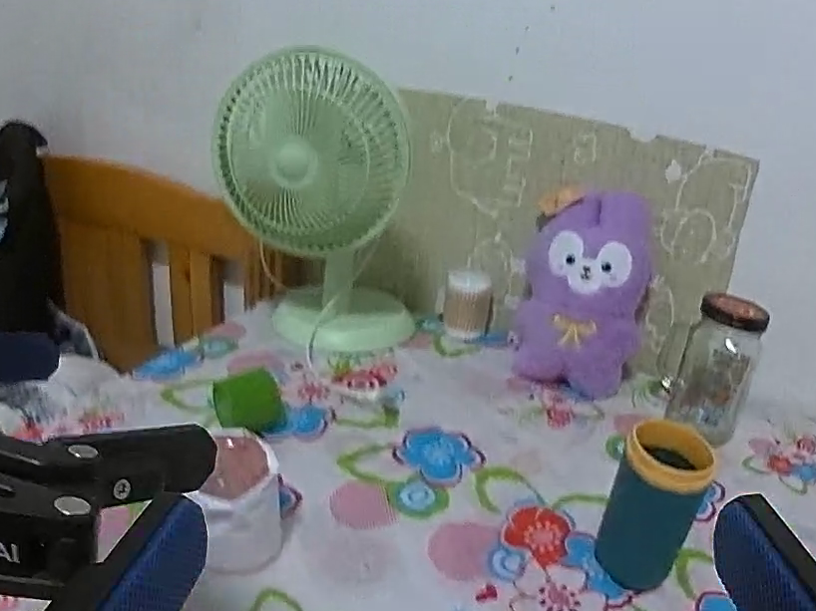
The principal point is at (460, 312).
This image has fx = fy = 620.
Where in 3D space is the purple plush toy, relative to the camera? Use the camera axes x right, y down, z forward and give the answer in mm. (140, -62, 658)
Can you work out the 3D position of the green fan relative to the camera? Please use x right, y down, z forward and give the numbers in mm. (-145, -188, 568)
